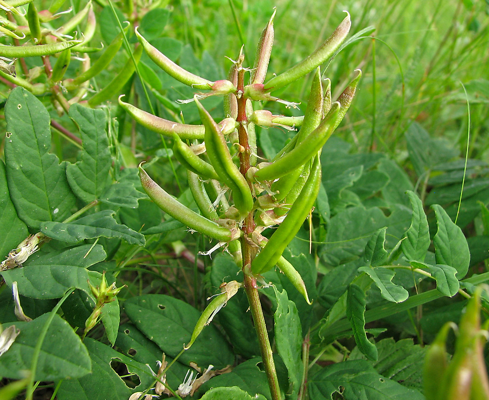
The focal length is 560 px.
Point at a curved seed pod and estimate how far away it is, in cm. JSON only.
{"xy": [225, 162], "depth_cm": 13.6}
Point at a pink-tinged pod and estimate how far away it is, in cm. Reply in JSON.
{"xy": [185, 211], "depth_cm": 14.9}
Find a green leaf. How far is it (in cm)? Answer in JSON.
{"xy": [34, 162], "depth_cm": 18.2}
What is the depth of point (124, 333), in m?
0.186
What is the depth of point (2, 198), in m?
0.175
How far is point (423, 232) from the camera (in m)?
0.181
